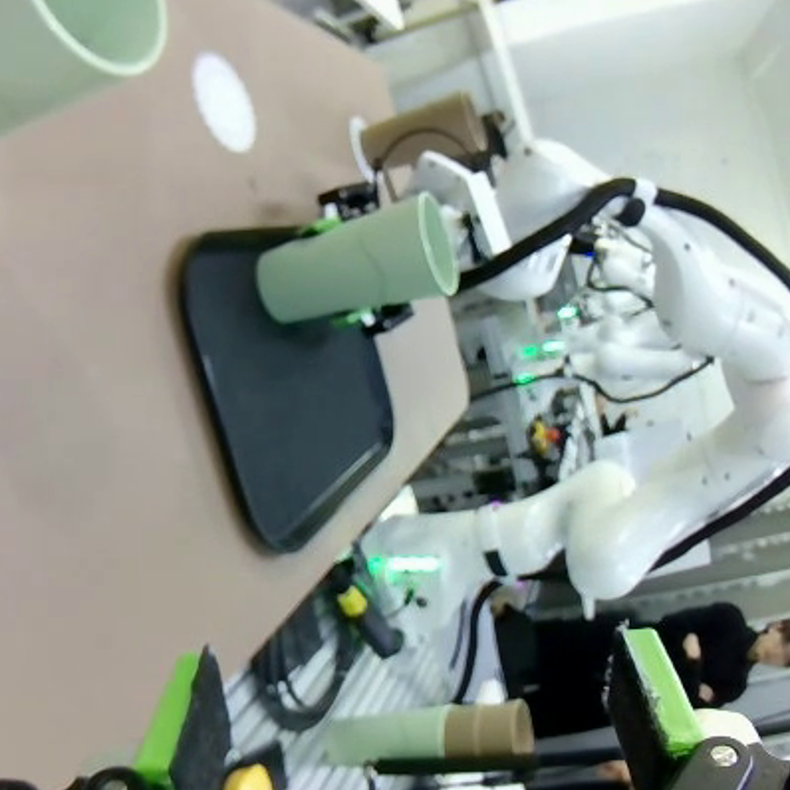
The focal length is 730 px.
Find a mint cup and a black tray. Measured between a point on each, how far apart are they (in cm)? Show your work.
Mint cup: pixel (390, 257), depth ≈ 56.3 cm
Black tray: pixel (296, 395), depth ≈ 65.1 cm
Offset across the image ≈ 13.5 cm
Depth offset = 65.1 − 56.3 = 8.8 cm
Distance = √(offset across the image² + depth offset²) = √(13.5² + 8.8²) = 16.1 cm
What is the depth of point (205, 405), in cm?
52.2
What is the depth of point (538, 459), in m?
2.544
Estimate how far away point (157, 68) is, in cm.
52.9
